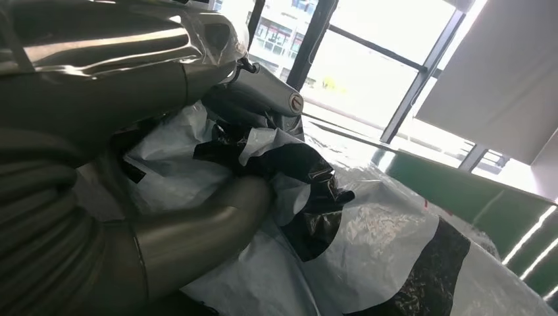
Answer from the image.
Query: Is it more than 7.8 m from the camera to point (x=399, y=83)?
A. No
B. Yes
Result: A
Query: Would you say point (x=490, y=40) is behind point (x=512, y=144), depth-wise, from the camera's view?
A. No
B. Yes
Result: A
Query: How far is point (x=490, y=56) from me, looking through this camera?
A. 13.3 m
B. 3.5 m
C. 1.8 m
D. 6.8 m
Result: B
Query: quick q: point (x=502, y=48) under 2 m from the cam?
A. Yes
B. No
Result: B
Query: From the camera, how far is point (x=443, y=85)?
A. 2.1 m
B. 1.2 m
C. 3.5 m
Result: C
